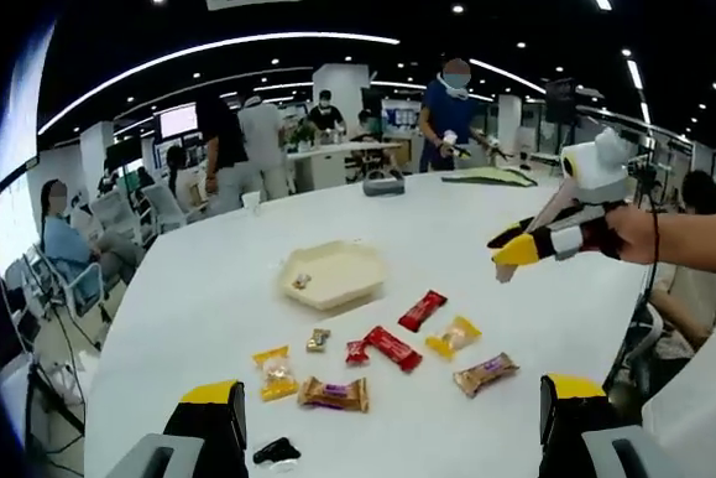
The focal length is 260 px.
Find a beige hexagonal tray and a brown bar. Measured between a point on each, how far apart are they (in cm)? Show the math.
Beige hexagonal tray: pixel (334, 275), depth: about 51.2 cm
Brown bar: pixel (334, 393), depth: about 26.6 cm
Difference in the image plane: about 12.8 cm
Depth difference = 51.2 - 26.6 = 24.6 cm
Total distance = sqrt(difference in the image plane^2 + depth difference^2) = sqrt(12.8^2 + 24.6^2) = 27.7 cm
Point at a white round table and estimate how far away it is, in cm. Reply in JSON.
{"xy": [171, 327], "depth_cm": 36.2}
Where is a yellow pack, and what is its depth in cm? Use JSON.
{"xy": [453, 336], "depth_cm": 34.5}
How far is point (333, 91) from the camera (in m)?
4.96
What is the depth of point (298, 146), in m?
2.90
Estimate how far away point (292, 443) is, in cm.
22.2
